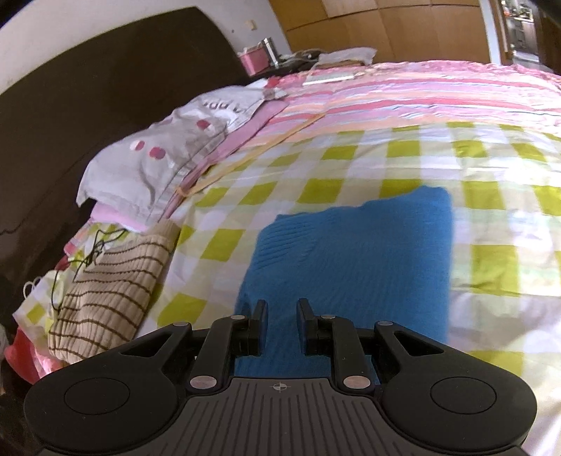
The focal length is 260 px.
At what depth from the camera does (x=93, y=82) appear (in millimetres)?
625

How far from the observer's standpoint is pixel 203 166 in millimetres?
584

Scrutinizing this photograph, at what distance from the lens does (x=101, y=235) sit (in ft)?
1.797

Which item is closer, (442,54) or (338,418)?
(338,418)

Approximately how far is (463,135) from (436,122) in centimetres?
7.9

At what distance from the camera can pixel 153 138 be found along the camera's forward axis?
1.752 feet

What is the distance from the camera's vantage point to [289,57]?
1.377m

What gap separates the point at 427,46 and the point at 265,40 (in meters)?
1.273

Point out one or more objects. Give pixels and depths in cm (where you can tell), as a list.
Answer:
- dark headboard (70, 105)
- blue knit sweater (351, 263): 17.2 cm

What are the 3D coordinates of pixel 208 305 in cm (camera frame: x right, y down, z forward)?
(-8.6, 7.5, 29.8)

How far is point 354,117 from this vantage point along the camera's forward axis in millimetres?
553

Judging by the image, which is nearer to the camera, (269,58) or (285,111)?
(285,111)

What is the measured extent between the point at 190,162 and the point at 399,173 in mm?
450

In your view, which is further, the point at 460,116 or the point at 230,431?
the point at 460,116

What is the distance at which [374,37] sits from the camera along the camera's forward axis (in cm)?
147.9

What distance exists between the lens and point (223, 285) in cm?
31.0

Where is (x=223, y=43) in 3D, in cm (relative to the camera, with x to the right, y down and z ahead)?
(-31.0, -107.2, 108.3)
